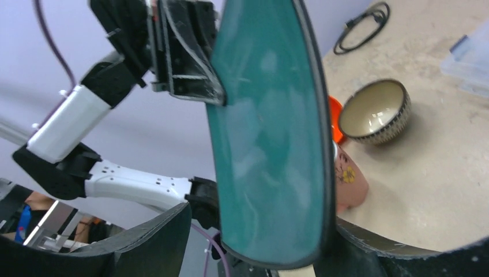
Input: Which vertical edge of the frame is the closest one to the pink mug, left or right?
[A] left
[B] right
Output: B
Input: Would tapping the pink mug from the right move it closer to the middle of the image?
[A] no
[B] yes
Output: B
